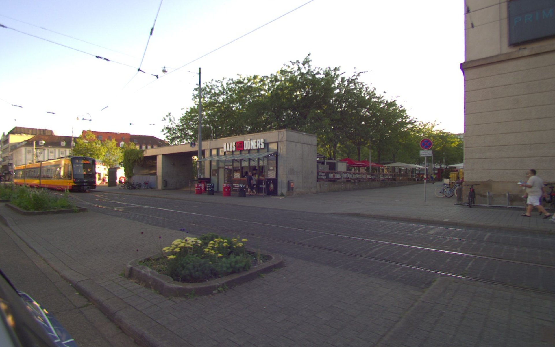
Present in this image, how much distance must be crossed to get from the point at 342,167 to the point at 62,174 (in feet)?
92.0

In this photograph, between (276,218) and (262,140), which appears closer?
(276,218)

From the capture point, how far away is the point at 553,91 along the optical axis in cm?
1226

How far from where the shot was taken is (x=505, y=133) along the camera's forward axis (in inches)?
523

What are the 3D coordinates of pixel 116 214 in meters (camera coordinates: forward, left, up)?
(10.76, 5.87, -1.52)

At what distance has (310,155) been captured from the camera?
22.8 m

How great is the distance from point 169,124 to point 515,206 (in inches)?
1522

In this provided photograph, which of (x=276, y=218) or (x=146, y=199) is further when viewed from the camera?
(x=146, y=199)

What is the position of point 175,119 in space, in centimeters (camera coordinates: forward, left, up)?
(4115, 1398, 738)

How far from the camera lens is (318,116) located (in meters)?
27.1

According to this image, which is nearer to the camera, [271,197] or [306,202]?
[306,202]

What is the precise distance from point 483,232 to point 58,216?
13.2m

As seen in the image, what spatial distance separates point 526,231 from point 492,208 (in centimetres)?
585

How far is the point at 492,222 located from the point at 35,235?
1214cm

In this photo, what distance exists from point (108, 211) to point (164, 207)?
2.47 m

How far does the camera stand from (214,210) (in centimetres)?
1223

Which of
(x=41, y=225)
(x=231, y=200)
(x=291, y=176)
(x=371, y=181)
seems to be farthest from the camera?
(x=371, y=181)

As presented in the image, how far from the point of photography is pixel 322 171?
2464cm

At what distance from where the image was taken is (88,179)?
90.3 feet

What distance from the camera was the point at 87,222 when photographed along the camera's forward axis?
9.09 m

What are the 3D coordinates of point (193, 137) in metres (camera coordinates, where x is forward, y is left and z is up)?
(40.10, 11.05, 4.77)

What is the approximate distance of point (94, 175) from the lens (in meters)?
28.0

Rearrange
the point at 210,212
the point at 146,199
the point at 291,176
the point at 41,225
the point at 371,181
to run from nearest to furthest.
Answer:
the point at 41,225, the point at 210,212, the point at 146,199, the point at 291,176, the point at 371,181
